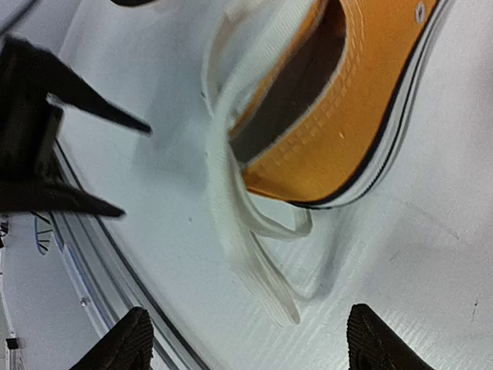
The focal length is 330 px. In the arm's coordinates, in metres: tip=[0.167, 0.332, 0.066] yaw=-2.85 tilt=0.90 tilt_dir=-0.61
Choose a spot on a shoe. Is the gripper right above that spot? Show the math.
Shoe: pixel (310, 109)
Where the gripper would land: (347, 281)
Gap right in the image ≈ 0.014 m (measured in the arm's xy plane; from this camera angle, the point appears left of the landing spot)
Gap up in the image ≈ 0.069 m
Image right, in the arm's axes = (cos(yaw), sin(yaw)) = (cos(-2.85), sin(-2.85)) = (-0.958, -0.287)
Image up, in the arm's axes = (-sin(yaw), cos(yaw)) = (0.287, -0.958)
Move = gap right × image right + gap up × image up = 0.014 × (-0.958, -0.287) + 0.069 × (0.287, -0.958) = (0.006, -0.070) m
Target = tip + move = (0.167, 0.332) + (0.006, -0.070) = (0.173, 0.262) m
Distance to move = √(0.006² + (-0.070)²) = 0.070 m
Lined up (within 0.02 m)? 0.070 ≥ 0.02, so no
